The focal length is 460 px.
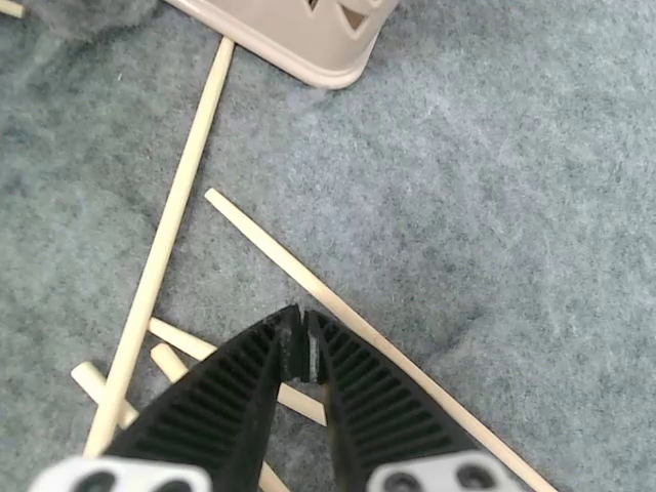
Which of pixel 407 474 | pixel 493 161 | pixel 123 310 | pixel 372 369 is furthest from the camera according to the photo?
pixel 493 161

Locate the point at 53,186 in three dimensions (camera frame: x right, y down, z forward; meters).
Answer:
(-0.085, -0.018, 0.138)

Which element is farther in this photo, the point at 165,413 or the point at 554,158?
the point at 554,158

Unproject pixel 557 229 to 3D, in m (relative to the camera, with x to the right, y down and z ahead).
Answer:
(0.098, -0.008, 0.207)

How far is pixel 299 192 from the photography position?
16.9 centimetres

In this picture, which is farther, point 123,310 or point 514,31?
point 514,31

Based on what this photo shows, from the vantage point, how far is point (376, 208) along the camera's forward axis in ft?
0.586

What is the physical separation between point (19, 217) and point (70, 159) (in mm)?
22

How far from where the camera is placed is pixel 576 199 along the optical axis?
215 millimetres

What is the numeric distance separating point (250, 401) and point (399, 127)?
13.2 centimetres

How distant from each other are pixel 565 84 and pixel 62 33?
216 mm

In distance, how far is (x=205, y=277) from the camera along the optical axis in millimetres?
150

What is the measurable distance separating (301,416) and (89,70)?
5.18 inches

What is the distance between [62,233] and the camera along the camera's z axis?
0.448 feet

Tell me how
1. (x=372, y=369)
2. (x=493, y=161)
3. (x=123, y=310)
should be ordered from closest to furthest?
(x=372, y=369) < (x=123, y=310) < (x=493, y=161)

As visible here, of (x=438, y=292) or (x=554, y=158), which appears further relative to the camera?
(x=554, y=158)

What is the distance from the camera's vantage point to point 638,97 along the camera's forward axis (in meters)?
0.246

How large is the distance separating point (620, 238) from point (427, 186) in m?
0.104

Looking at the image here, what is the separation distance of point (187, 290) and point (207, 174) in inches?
1.57

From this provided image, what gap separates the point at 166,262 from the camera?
144 millimetres

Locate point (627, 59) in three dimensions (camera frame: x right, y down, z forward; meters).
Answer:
(0.157, -0.101, 0.250)

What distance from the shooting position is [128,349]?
5.26 inches

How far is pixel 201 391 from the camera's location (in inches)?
3.70
